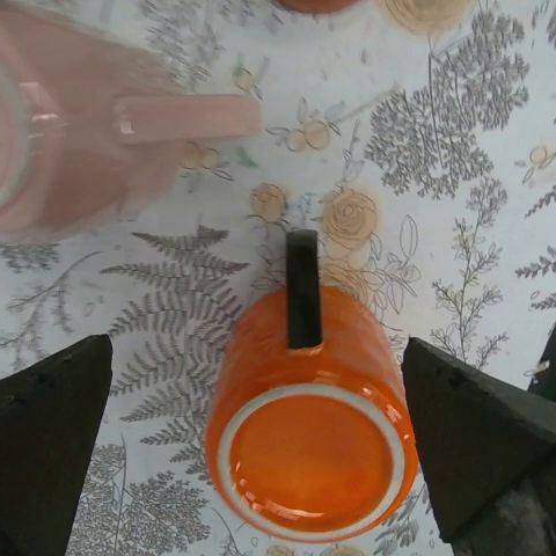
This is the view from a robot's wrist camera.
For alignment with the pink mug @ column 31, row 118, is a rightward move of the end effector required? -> no
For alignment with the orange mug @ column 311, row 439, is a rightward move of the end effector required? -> yes
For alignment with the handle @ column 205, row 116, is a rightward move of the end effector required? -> no
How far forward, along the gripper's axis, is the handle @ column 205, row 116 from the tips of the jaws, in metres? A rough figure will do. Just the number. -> 0.07
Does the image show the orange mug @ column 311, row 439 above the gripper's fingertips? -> no
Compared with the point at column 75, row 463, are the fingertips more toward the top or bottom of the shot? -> top
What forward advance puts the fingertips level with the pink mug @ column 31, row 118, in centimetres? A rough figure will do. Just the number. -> 4
